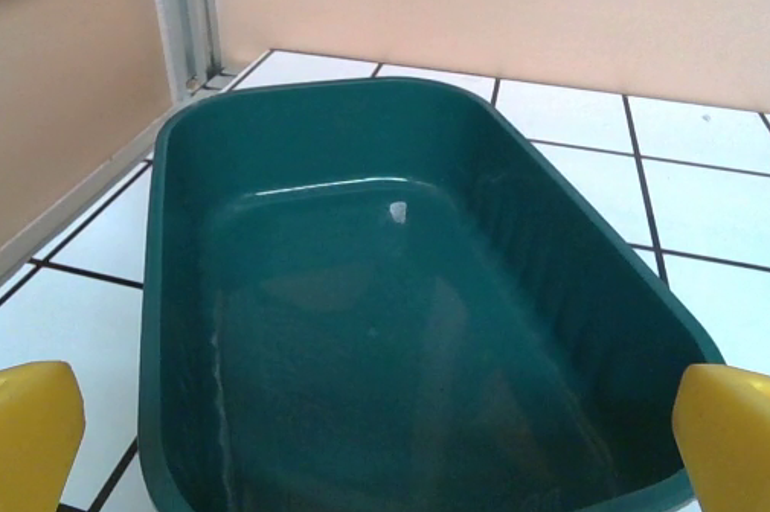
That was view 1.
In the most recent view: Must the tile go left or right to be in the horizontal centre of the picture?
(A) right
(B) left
B

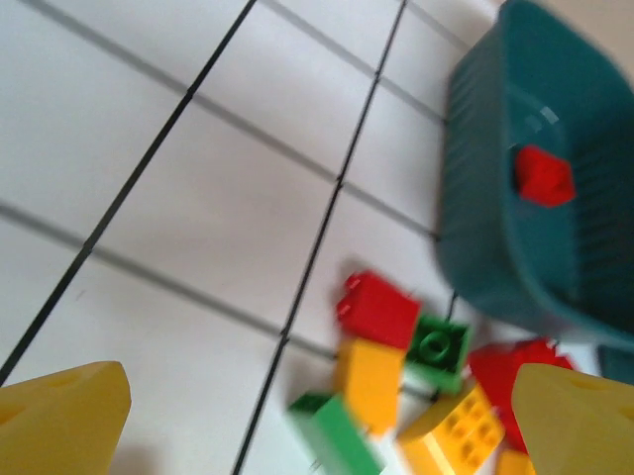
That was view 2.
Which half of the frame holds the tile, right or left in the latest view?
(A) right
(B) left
B

